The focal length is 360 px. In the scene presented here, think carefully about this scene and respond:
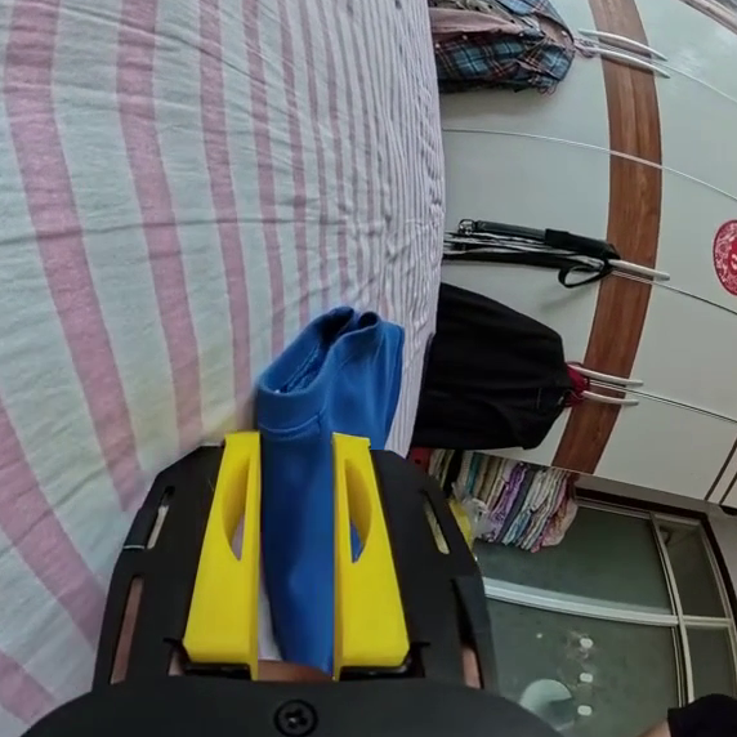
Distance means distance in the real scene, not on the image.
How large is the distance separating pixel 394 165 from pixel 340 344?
12.42 inches

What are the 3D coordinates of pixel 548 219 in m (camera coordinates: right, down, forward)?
(0.794, -0.657, 1.462)

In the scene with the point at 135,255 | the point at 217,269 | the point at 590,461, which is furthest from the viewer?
the point at 590,461

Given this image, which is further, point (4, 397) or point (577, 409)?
point (577, 409)

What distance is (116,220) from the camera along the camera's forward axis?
90 millimetres

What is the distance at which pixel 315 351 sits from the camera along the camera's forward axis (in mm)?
235

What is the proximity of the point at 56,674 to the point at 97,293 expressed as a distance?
0.127 metres

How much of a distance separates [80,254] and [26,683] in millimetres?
135

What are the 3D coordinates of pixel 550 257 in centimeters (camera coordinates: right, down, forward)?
(79.7, -49.6, 148.4)

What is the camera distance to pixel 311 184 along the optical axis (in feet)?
0.738

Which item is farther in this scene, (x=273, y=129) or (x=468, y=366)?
(x=468, y=366)

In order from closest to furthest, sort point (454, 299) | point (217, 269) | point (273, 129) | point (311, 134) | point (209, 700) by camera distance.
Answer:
point (209, 700), point (217, 269), point (273, 129), point (311, 134), point (454, 299)

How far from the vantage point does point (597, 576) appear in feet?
7.067

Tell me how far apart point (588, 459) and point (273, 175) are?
7.197 feet

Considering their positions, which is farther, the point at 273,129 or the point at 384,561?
the point at 273,129

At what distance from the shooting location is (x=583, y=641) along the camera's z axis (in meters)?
1.718

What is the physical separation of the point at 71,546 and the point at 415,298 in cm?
62.1

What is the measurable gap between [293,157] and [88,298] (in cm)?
15.9

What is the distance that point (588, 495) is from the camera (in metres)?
2.613

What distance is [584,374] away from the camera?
164.8cm

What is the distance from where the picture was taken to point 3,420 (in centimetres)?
5.6

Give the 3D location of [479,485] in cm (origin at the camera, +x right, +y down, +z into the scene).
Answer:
(73.9, 71.0, 222.3)

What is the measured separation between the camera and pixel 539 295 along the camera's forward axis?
5.217ft
